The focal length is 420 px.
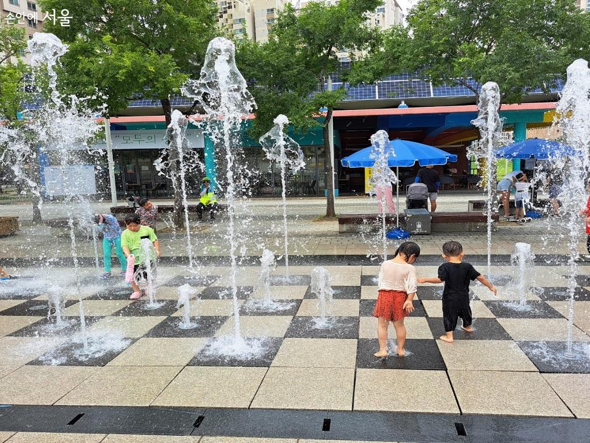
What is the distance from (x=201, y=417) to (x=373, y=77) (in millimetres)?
10716

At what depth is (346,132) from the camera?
23716mm

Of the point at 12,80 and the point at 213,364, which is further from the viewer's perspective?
the point at 12,80

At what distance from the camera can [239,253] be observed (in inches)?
386

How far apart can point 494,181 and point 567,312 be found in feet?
31.7

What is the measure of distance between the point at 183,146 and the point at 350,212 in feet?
36.1

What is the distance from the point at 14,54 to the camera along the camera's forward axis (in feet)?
51.0

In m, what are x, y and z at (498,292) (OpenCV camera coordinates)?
(2.99, 1.04, 6.13)

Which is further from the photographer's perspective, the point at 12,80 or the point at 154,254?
the point at 12,80

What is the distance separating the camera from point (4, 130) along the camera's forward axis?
16.0 metres

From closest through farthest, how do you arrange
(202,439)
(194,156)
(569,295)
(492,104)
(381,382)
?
(202,439), (381,382), (569,295), (492,104), (194,156)

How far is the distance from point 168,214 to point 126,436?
41.2 ft

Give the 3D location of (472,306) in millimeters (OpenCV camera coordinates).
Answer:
(2355, 1131, 5544)

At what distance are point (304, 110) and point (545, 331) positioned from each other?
357 inches

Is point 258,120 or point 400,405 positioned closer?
point 400,405

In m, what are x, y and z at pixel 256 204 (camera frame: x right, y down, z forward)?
(-1.89, -0.86, 20.95)

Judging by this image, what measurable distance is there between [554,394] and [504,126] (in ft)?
71.0

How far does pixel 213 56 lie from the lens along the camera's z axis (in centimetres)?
644

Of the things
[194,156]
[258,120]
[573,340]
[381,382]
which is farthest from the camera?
[194,156]

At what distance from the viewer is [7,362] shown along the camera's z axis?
4.56m

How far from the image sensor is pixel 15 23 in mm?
15714

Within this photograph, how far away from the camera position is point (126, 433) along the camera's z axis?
3228mm

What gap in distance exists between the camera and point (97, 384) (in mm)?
3973
